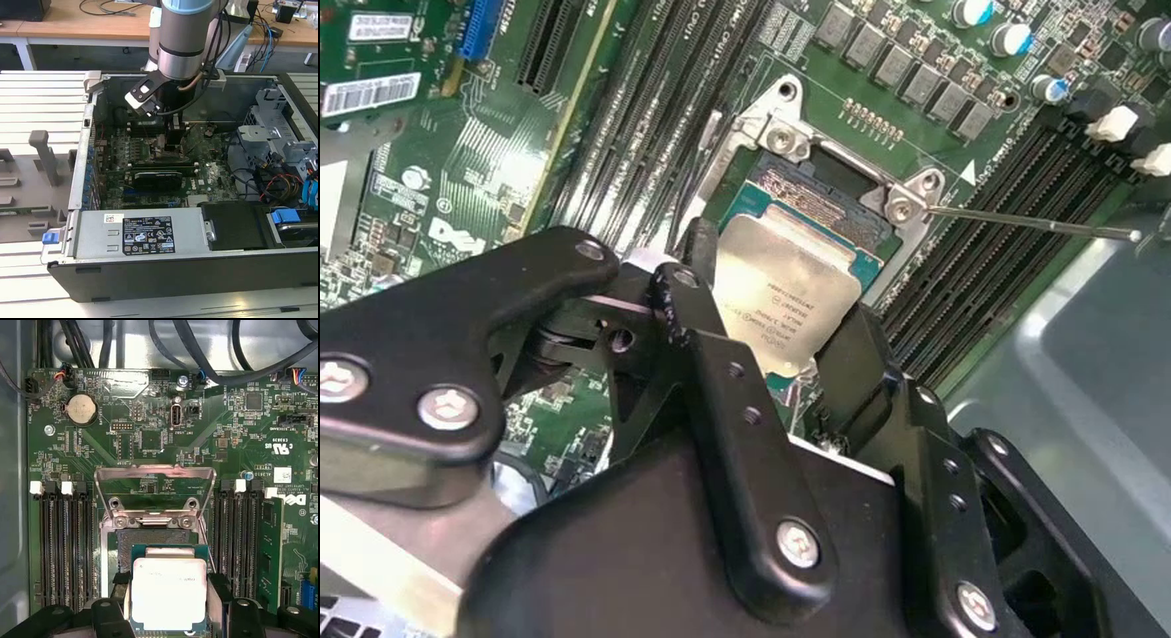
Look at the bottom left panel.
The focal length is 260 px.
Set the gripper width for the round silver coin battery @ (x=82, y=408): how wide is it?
Roughly 20 millimeters.
